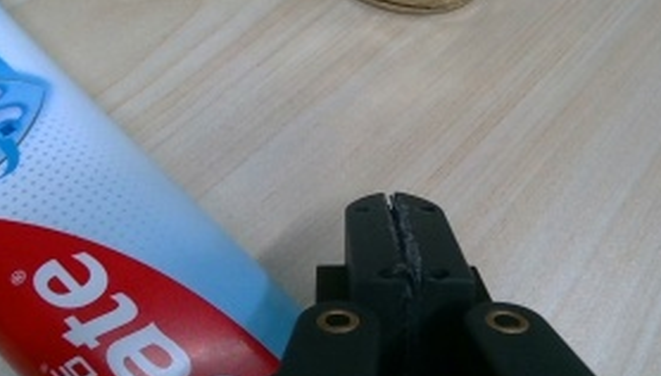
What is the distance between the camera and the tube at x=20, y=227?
3.5 in
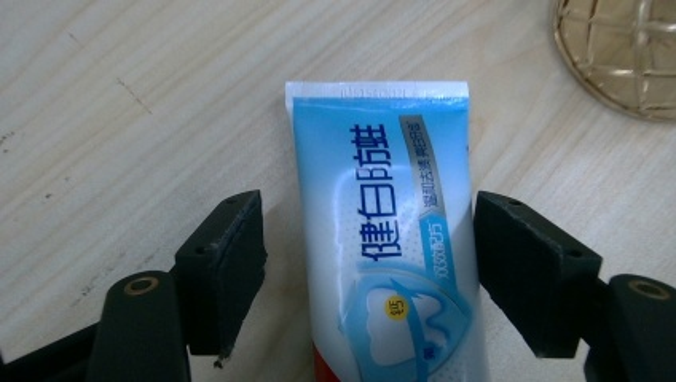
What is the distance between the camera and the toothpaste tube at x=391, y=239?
3.5 in
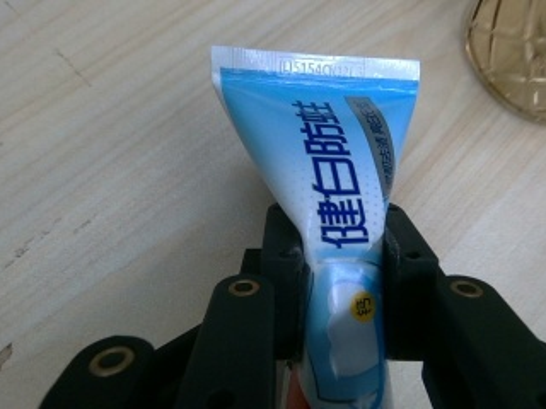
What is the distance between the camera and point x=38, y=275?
4.7 in
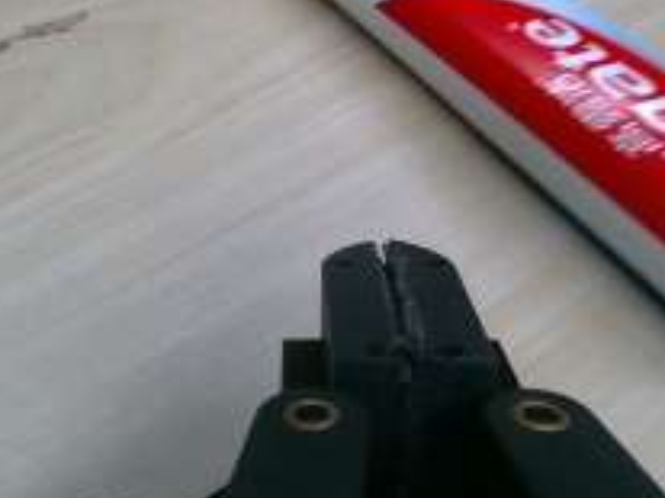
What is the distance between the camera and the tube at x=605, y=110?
5.5 in
